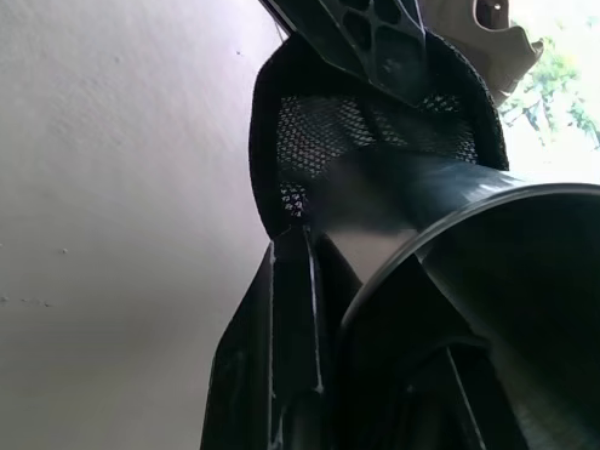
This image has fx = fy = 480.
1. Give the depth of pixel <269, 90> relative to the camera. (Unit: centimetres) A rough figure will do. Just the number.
12
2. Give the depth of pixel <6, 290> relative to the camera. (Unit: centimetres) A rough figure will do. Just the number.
14
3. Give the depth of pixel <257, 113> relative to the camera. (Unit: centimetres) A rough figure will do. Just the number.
12
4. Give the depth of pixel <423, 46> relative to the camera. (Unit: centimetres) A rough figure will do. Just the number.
11
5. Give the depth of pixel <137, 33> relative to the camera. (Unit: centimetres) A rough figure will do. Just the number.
25
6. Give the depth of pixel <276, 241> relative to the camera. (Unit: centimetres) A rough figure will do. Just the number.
8
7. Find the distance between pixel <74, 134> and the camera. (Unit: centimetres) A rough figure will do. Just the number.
18
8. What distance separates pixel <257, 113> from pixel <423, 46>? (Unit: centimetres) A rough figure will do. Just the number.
4
